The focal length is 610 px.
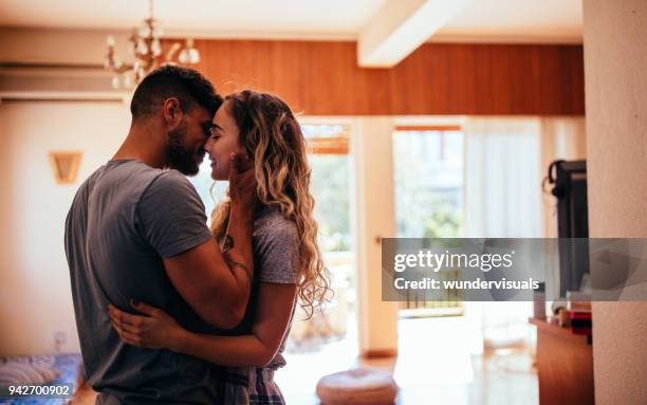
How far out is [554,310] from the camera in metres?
2.93

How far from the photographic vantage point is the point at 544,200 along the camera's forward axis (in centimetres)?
563

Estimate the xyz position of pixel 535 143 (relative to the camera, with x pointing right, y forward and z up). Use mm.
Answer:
(1983, 5727, 554)

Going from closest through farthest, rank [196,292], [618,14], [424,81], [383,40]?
[196,292], [618,14], [383,40], [424,81]

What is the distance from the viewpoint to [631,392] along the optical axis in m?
1.87

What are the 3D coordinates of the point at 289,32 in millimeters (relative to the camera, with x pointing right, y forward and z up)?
(-288, 5129, 1426)

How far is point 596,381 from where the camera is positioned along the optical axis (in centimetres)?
204

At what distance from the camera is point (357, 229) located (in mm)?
5582

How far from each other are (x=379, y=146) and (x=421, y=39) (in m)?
1.39

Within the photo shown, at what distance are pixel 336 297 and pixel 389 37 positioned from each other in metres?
2.97

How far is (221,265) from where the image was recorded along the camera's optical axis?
1.16 m

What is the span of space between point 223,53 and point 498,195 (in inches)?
109

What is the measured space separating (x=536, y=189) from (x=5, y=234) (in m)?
4.64

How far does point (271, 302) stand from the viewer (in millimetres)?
1299

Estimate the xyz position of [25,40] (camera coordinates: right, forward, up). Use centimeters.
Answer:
(-236, 486, 129)

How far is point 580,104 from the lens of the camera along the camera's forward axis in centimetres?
564

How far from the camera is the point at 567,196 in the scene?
3.42m

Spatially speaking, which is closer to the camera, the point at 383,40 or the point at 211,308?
the point at 211,308

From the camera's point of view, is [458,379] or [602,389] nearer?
[602,389]

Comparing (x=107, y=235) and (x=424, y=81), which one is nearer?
(x=107, y=235)

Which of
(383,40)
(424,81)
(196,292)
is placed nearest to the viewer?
(196,292)

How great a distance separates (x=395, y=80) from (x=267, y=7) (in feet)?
4.53

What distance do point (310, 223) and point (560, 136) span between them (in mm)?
4919
